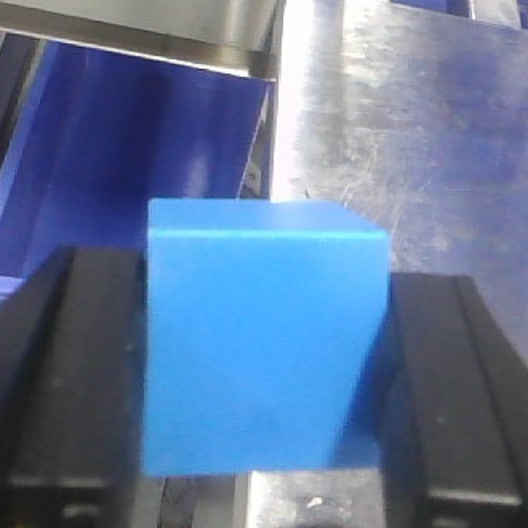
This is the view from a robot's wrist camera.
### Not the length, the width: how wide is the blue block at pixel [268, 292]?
3.1 cm.

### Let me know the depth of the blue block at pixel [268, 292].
10.6 cm.

